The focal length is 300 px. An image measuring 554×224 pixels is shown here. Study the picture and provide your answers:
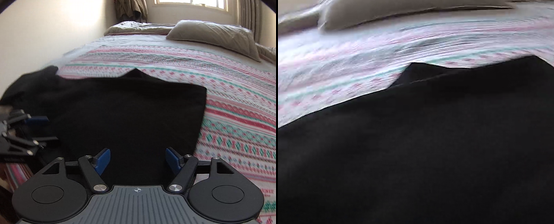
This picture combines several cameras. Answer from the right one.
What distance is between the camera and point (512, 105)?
0.24 metres

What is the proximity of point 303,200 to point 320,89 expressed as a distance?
0.741 ft

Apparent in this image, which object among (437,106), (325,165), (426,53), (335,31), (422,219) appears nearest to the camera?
(422,219)

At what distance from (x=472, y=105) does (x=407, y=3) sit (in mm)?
688

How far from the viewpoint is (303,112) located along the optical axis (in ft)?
1.01

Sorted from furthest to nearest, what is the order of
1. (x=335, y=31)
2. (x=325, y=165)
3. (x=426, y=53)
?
(x=335, y=31) → (x=426, y=53) → (x=325, y=165)

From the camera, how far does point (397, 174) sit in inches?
6.94

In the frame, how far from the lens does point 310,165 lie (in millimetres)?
186

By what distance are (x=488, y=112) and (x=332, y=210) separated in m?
0.14

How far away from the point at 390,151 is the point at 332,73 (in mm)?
259

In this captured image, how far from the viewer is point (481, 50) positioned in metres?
0.43

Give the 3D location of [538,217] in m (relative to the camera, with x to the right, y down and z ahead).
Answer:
(0.067, 0.055, 0.142)

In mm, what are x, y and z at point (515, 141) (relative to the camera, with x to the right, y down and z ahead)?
(70, 19, 199)

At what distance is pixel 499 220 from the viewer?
0.14 m

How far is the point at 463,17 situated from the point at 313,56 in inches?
15.38

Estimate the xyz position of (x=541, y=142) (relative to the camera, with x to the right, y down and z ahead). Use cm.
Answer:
(9.0, 1.9, 19.7)

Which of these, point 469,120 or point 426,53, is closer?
point 469,120

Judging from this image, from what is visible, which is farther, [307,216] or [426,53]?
[426,53]

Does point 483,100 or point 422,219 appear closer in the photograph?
point 422,219

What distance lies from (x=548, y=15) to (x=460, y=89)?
0.60 meters

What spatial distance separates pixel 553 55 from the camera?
39.6 cm

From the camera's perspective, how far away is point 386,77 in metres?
0.37

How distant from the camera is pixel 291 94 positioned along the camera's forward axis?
0.37 metres
